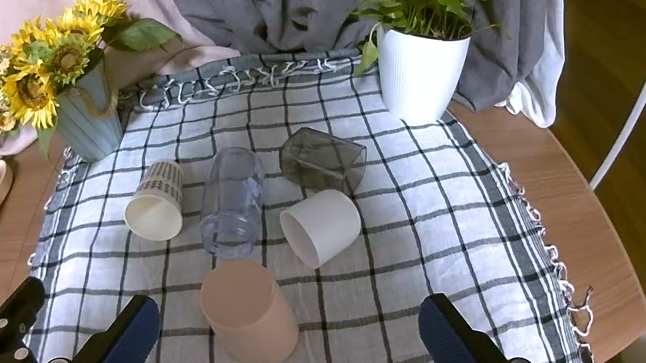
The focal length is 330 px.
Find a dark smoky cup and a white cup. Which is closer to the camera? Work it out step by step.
Dark smoky cup: pixel (322, 158), depth ≈ 38.7 cm
White cup: pixel (320, 228), depth ≈ 31.2 cm
Depths: 31.2 < 38.7
Closer: white cup
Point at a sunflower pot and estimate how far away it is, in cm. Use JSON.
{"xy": [87, 114], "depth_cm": 43.8}
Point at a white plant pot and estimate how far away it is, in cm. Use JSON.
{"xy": [420, 76], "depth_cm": 40.9}
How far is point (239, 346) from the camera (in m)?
0.24
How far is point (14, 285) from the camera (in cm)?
37.0
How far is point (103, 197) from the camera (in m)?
0.46
